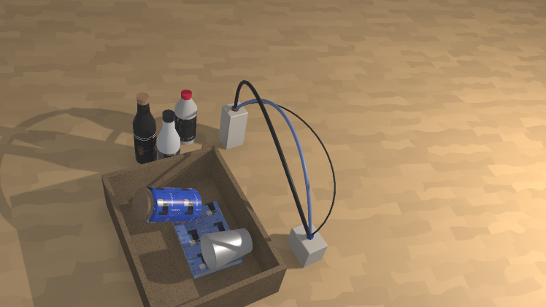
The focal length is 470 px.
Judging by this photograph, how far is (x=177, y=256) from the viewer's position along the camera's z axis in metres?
1.142

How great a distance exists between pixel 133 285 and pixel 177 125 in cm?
47.5

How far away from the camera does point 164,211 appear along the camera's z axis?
107.8 cm

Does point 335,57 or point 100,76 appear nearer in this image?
point 100,76

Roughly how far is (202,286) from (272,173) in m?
0.413

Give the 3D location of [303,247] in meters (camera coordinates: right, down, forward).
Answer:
(0.075, 0.233, 1.146)

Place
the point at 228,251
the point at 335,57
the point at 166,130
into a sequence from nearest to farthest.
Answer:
the point at 228,251, the point at 166,130, the point at 335,57

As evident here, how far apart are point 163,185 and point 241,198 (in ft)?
0.800

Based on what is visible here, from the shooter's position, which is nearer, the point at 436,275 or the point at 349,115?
the point at 436,275

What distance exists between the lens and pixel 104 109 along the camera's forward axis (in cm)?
144.2

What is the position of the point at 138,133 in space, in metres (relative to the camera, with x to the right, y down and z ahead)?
(-0.356, -0.054, 1.231)

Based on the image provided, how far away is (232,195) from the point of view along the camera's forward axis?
1.200 meters

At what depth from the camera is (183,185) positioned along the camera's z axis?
4.236 ft

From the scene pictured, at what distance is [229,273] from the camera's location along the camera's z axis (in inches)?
44.61

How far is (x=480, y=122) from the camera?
5.598ft

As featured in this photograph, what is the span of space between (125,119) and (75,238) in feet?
1.415

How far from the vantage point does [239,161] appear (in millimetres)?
1389
